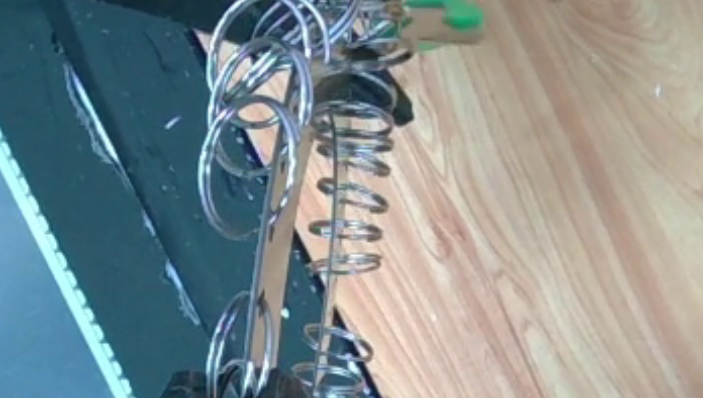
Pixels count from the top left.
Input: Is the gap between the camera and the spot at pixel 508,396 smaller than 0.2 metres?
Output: No.
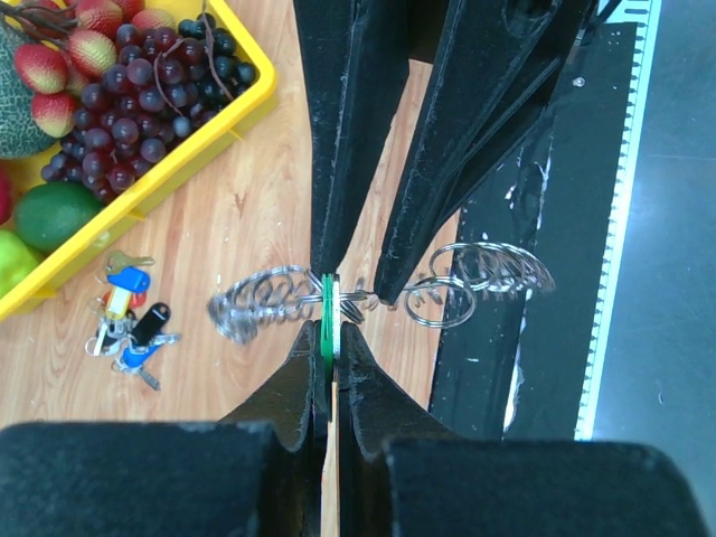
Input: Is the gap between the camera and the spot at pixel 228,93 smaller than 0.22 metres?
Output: No.
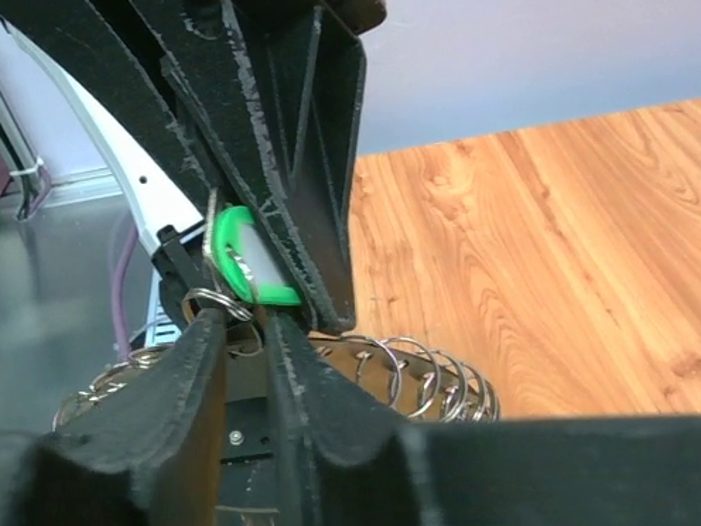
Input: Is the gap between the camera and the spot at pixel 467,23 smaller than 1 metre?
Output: Yes.
